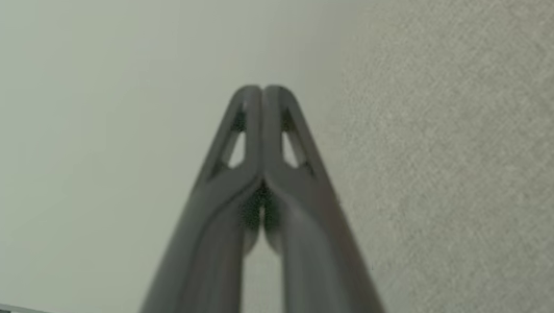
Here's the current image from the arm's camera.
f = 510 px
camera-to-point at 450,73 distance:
0.261 metres
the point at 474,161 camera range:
0.229 metres
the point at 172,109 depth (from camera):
0.854 metres
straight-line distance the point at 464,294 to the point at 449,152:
0.064 metres
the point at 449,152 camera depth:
0.247 metres
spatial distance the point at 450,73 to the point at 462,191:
0.064 metres
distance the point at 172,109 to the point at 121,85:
0.092 metres
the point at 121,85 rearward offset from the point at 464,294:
0.596 metres
